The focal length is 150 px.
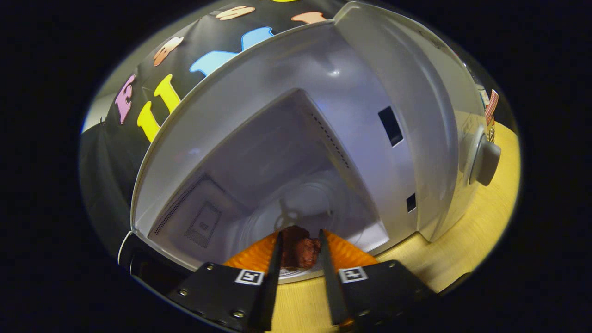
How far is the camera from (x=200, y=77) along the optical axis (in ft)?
1.102

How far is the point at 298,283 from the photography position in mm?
142

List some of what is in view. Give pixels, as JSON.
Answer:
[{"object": "food", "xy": [299, 249]}, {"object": "microwave", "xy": [416, 115]}, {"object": "turntable", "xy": [319, 203]}]
